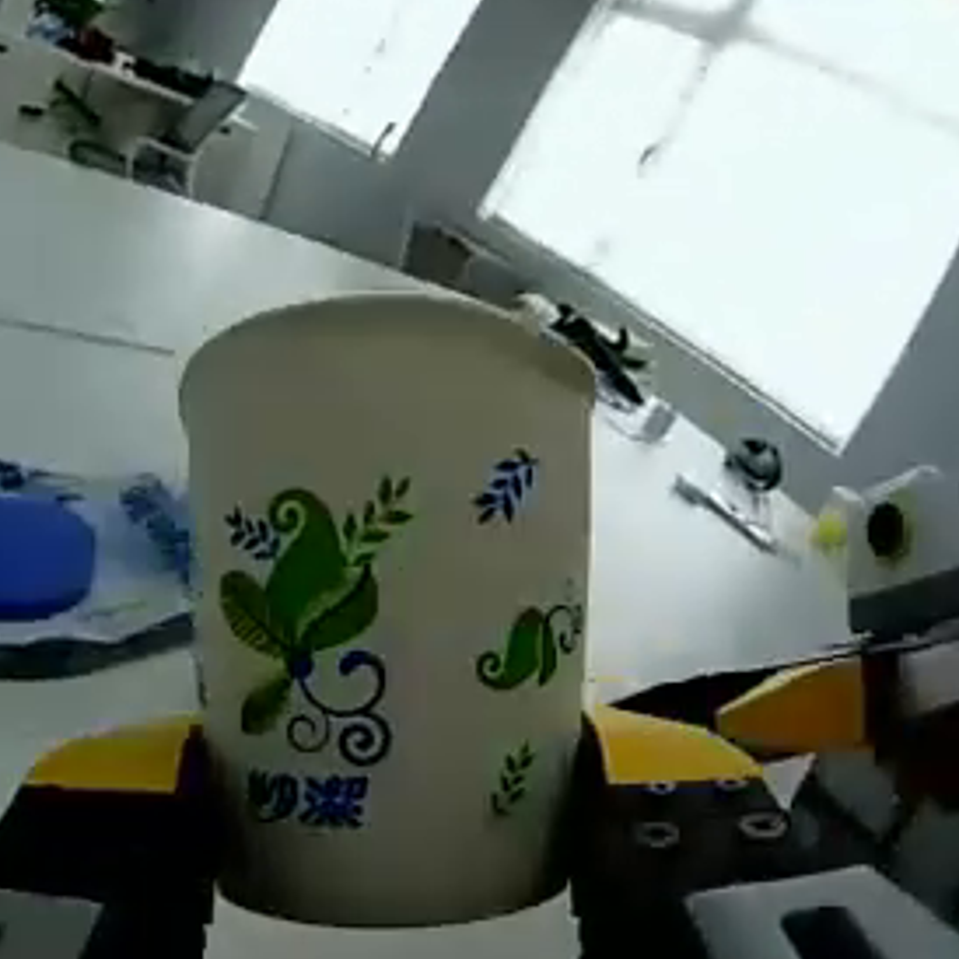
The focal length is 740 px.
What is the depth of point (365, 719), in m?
0.08
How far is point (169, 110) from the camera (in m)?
3.33
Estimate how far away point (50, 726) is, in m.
0.24
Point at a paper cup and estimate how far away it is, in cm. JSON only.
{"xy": [390, 446], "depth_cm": 9.0}
